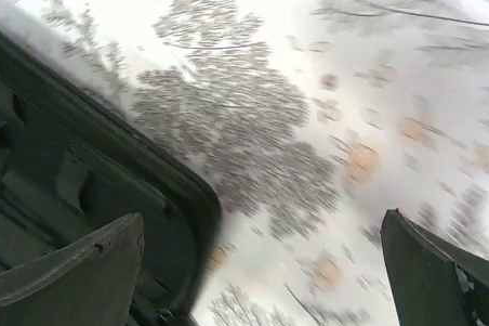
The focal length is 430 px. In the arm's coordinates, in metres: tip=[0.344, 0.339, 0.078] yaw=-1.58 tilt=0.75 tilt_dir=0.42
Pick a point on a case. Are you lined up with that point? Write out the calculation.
Case: pixel (29, 177)
Where the gripper would land if it went straight down: (308, 186)
Error right in the picture ~ -0.170 m
Error up in the picture ~ -0.008 m, ignoring height (the point only appears above the landing spot because of the viewpoint)
Picture right, in the arm's axes = (cos(yaw), sin(yaw)) = (cos(-1.58), sin(-1.58)) = (-0.009, -1.000)
Picture up, in the arm's axes = (-sin(yaw), cos(yaw)) = (1.000, -0.009)
Move = error right * picture right + error up * picture up = -0.170 * (-0.009, -1.000) + (-0.008) * (1.000, -0.009) = (-0.006, 0.170) m
Target = tip + move = (0.344, 0.339) + (-0.006, 0.170) = (0.338, 0.509) m
Length of the move = sqrt((-0.006)**2 + 0.170**2) = 0.170 m
Lined up (within 0.02 m)? 0.170 >= 0.02, so no
